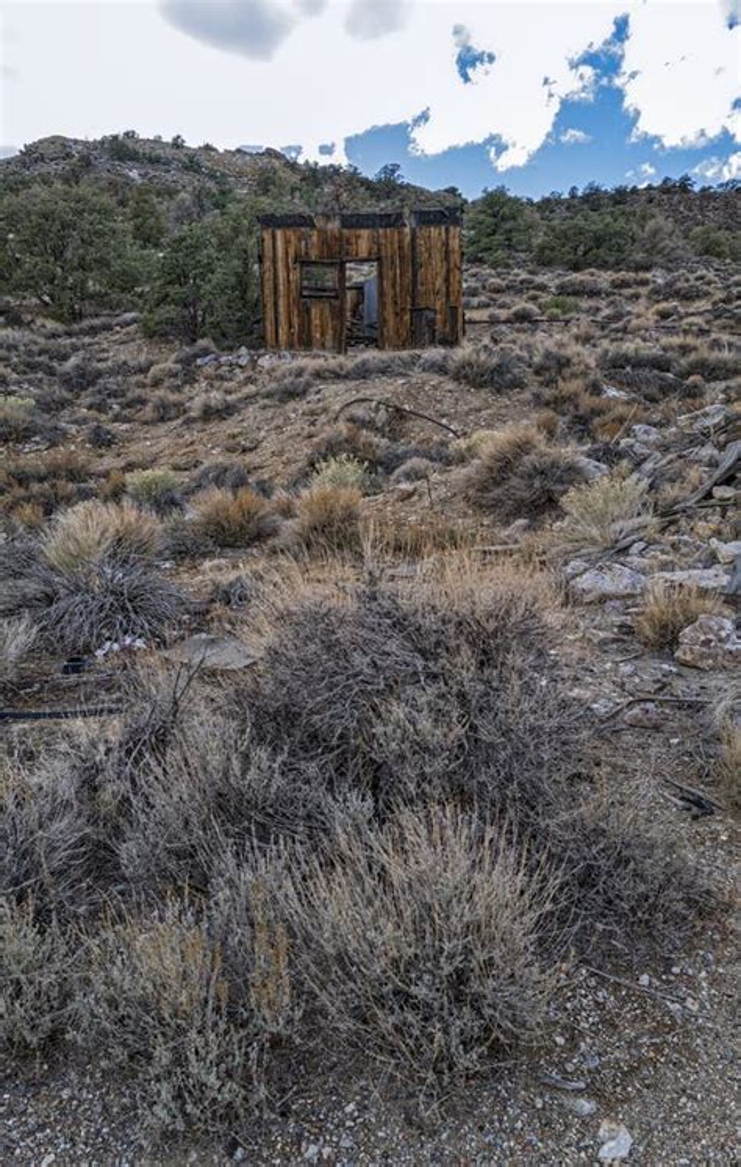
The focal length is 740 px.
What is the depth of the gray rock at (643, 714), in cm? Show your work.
Edge pixels: (622, 718), (663, 718)
Actual size ≈ 18.7 cm
Apparent size = 663 - 622 = 41 px
Distance from the camera = focal length × actual size / apparent size = 740 × 18.7 / 41 = 337.5 cm
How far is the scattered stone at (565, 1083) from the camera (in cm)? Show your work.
Edge pixels: (538, 1078), (586, 1089)
Actual size ≈ 12.3 cm
Apparent size = √((586 - 538)² + (1089 - 1078)²) = 49 px
Distance from the camera = focal length × actual size / apparent size = 740 × 12.3 / 49 = 185.8 cm
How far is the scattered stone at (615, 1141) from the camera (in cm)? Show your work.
Edge pixels: (613, 1123), (613, 1163)
Actual size ≈ 9.4 cm
Apparent size = 1163 - 1123 = 40 px
Distance from the camera = focal length × actual size / apparent size = 740 × 9.4 / 40 = 173.9 cm
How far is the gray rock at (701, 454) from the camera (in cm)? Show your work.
Edge pixels: (683, 454), (720, 454)
Actual size ≈ 36.6 cm
Apparent size = 720 - 683 = 37 px
Distance from the camera = focal length × actual size / apparent size = 740 × 36.6 / 37 = 732.0 cm
